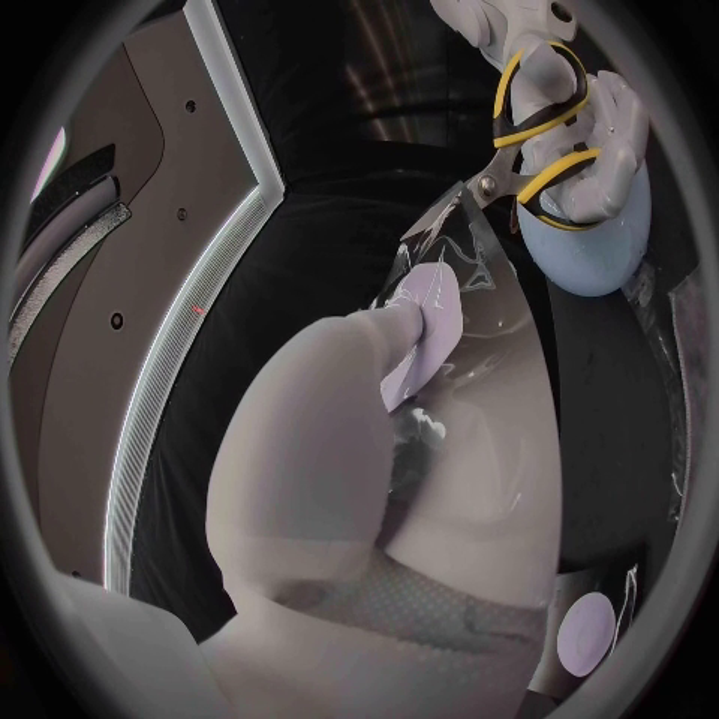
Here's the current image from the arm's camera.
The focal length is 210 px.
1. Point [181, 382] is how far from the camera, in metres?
Looks like 0.977 metres.
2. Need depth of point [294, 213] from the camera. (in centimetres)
That's 124.6 centimetres.
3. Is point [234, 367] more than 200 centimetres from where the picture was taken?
no
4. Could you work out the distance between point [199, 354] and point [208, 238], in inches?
Around 23.8 inches.
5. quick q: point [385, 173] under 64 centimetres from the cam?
no
